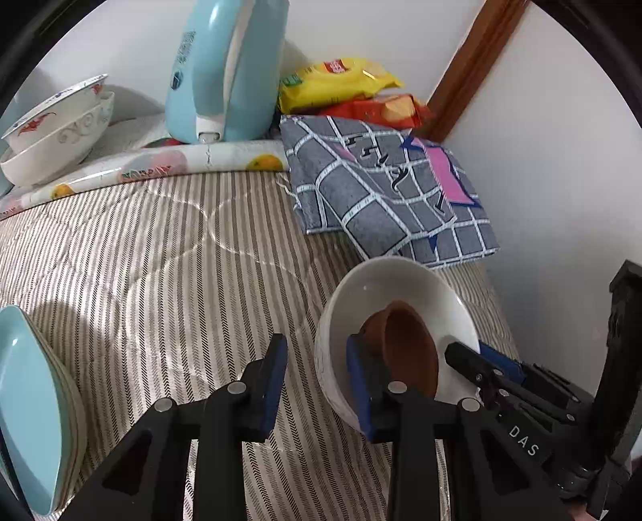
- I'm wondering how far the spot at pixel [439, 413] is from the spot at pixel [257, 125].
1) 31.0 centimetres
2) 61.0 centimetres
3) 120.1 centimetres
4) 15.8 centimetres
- 1
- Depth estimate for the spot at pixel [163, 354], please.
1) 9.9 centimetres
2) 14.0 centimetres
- 2
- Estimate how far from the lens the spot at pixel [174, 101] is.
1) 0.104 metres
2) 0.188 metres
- 2
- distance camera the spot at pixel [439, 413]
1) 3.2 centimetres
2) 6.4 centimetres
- 2
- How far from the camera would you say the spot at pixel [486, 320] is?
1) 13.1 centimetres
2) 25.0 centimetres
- 2
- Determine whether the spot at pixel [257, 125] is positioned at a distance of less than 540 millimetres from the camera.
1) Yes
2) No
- 1
